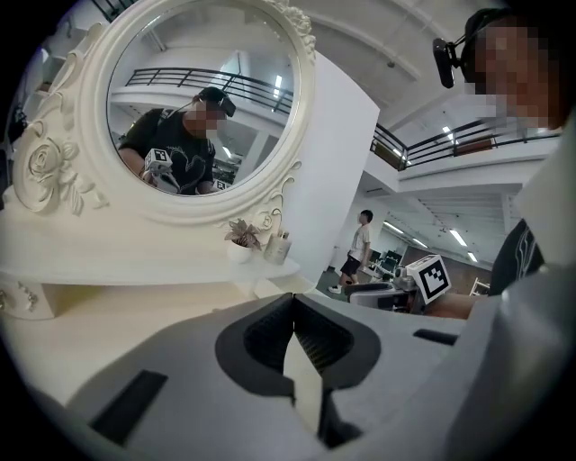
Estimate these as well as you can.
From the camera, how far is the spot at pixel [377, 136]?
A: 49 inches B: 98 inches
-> B
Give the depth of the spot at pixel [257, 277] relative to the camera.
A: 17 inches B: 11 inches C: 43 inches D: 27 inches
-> B
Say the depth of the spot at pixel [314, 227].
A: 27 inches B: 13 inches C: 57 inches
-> A
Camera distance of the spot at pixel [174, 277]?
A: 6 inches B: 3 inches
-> A
